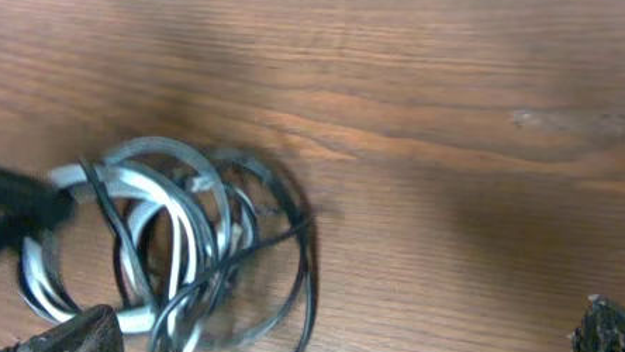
Input: Does the camera see pixel column 482, row 242 from a shorter distance than pixel column 272, row 79? True or false?
Output: True
Input: Estimate depth: pixel column 351, row 7. Measure in cm. Tell me briefly.
Output: 36.4 centimeters or so.
Input: How much distance separates the camera from pixel column 197, row 220 (cm)? Answer in a sentence.
Output: The depth is 27.9 centimeters.
Input: What's the distance from my viewpoint to pixel column 552, row 179 (cm)? Tell me briefly.
Output: Maybe 27.7 centimeters.
Input: How far into the scene is pixel column 534, row 300, counting from the camera (cm)? Answer in a sentence.
Output: Pixel column 534, row 300 sits about 25.4 centimeters away.
